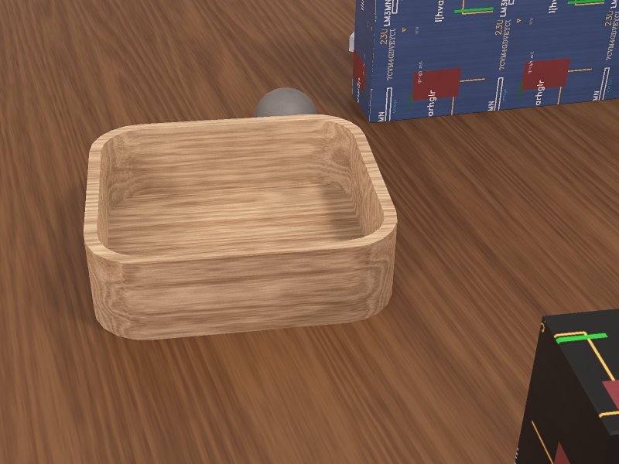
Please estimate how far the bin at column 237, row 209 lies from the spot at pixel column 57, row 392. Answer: 8.2 inches
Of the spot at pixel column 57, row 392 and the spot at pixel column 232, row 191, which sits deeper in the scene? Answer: the spot at pixel column 232, row 191
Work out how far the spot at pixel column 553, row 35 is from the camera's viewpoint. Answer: 32.2 inches
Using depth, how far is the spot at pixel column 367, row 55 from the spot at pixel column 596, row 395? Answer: 20.9 inches
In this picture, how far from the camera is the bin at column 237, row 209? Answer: 27.9 inches
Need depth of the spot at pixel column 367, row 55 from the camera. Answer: 31.7 inches
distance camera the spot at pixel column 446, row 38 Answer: 31.4 inches
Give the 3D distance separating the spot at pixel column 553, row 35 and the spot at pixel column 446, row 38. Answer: 3.8 inches
